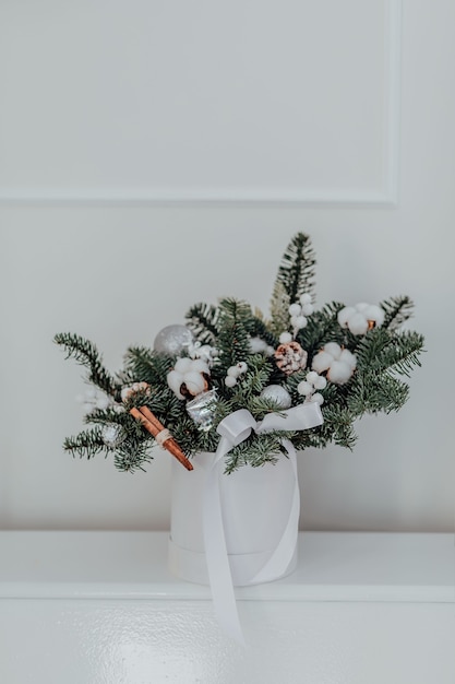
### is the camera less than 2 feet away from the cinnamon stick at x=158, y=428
No.

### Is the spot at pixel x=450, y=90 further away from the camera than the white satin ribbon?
Yes.

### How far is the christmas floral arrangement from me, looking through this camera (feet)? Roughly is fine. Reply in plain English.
The depth is 4 feet.

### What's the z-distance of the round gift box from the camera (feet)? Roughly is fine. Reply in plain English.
Roughly 4 feet.

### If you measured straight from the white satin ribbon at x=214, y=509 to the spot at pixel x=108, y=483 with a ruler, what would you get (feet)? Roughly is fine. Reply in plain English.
approx 1 foot

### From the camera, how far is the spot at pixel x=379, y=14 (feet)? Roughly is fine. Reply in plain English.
I'd estimate 5 feet.

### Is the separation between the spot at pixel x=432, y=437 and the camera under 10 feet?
Yes.

